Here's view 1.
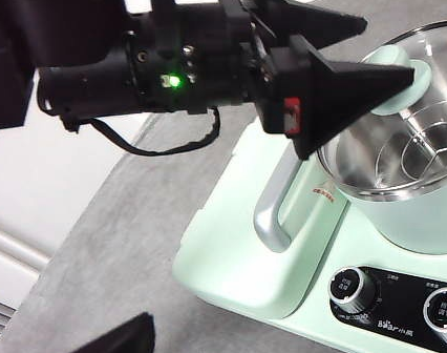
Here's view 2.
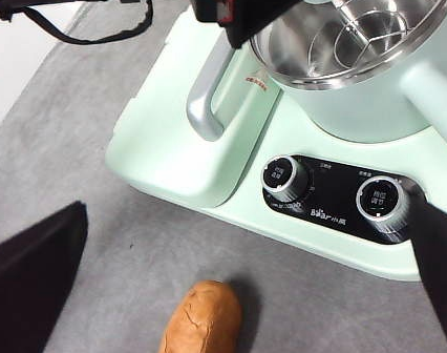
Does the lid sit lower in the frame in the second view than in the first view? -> no
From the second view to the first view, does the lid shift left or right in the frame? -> right
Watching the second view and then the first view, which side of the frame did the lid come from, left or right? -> left
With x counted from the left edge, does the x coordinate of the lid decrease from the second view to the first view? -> no
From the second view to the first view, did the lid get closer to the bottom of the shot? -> yes
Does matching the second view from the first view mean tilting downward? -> yes
